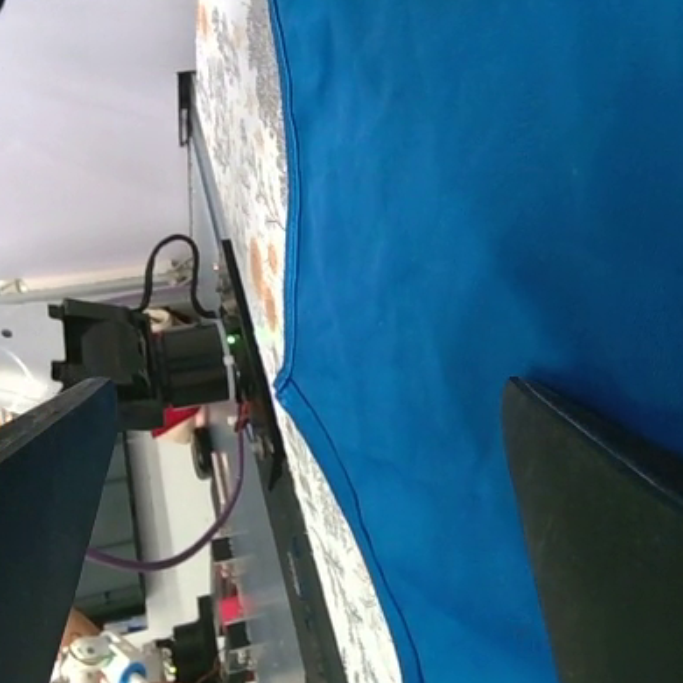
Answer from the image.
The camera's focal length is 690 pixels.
| fingertip-to-cloth at (580, 98) distance | 7.9 cm. |
